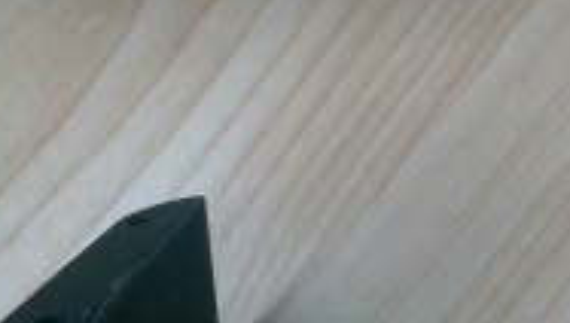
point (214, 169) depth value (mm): 130
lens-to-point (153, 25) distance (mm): 152
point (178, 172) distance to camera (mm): 131
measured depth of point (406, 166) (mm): 123
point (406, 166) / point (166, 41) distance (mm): 60
